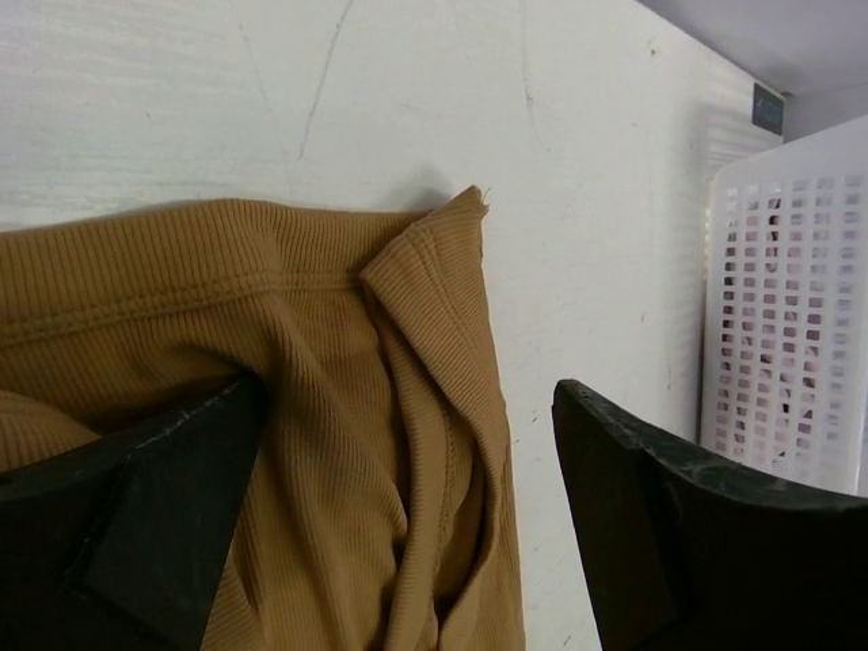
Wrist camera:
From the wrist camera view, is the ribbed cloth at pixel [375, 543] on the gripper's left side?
yes
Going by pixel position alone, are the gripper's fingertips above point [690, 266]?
no
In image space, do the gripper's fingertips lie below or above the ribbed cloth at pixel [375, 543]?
above
